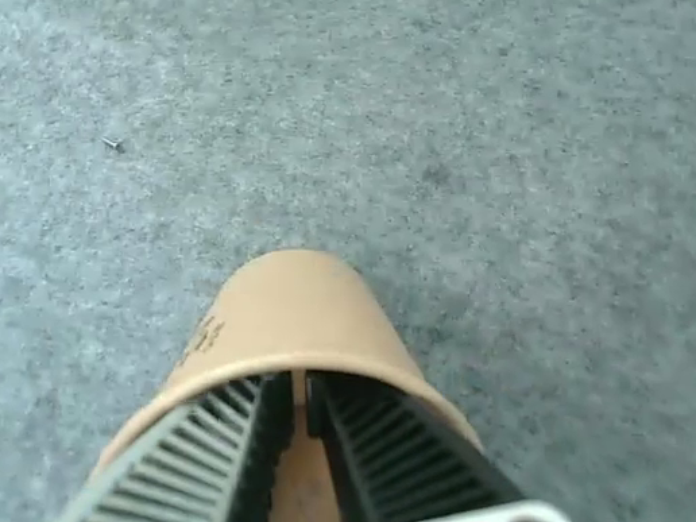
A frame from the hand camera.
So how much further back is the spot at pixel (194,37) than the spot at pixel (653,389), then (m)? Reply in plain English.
Something like 0.060 metres.
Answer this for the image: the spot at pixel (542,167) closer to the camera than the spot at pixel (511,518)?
No.
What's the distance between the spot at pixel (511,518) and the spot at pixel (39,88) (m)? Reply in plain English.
I get 0.244 metres.
